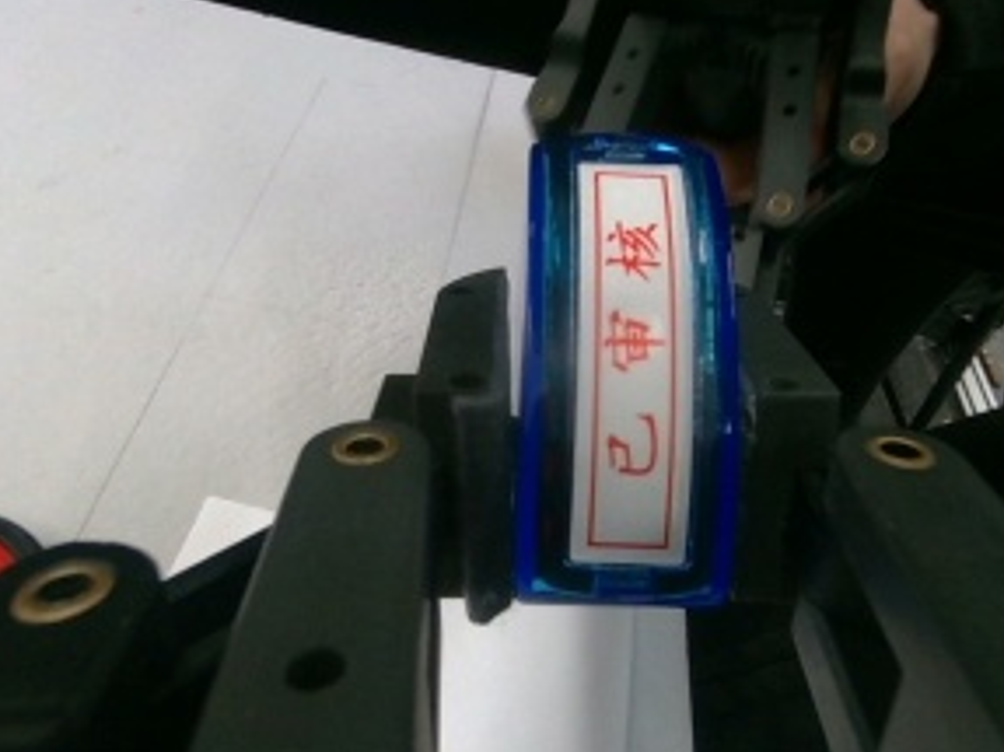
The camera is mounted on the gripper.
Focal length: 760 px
open gripper how much for the blue translucent plastic stamp, in mm? Number only. 24
Quick question, how long is the blue translucent plastic stamp, in mm? Number only. 56
How far away does the blue translucent plastic stamp sit from the point where this was shot, in mm? Number only. 85
